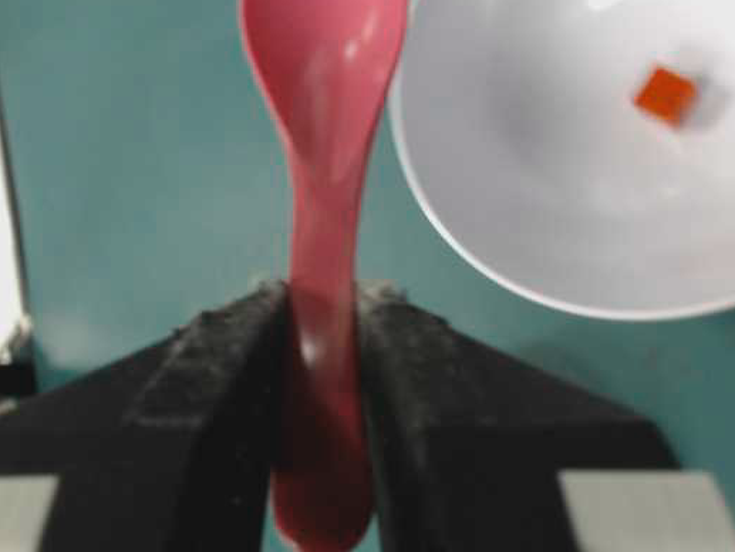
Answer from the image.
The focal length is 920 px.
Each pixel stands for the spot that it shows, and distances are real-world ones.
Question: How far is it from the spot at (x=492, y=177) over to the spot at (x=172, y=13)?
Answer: 0.210 m

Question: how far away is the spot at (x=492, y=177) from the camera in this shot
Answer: 0.297 m

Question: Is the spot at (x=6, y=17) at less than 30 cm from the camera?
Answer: no

